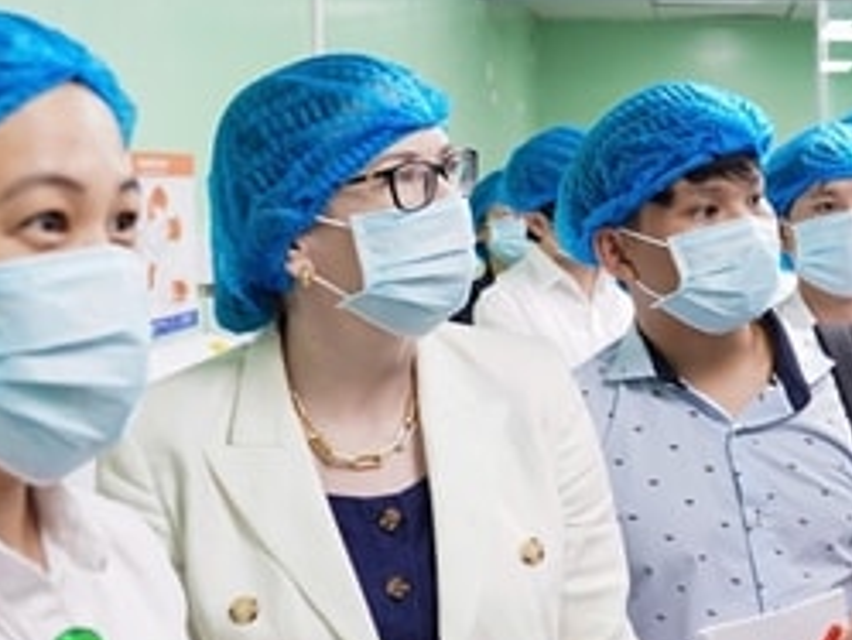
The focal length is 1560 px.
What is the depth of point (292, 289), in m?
1.269
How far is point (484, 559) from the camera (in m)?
1.182
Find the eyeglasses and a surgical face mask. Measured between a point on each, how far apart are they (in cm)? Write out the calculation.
Eyeglasses: at (422, 179), depth ≈ 128.1 cm
Surgical face mask: at (39, 357), depth ≈ 88.0 cm
Gap in the image plane ≈ 22.2 cm
Depth gap = 128.1 - 88.0 = 40.1 cm
Distance = √(gap in the image plane² + depth gap²) = √(22.2² + 40.1²) = 45.8 cm
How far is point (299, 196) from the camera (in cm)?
123.4
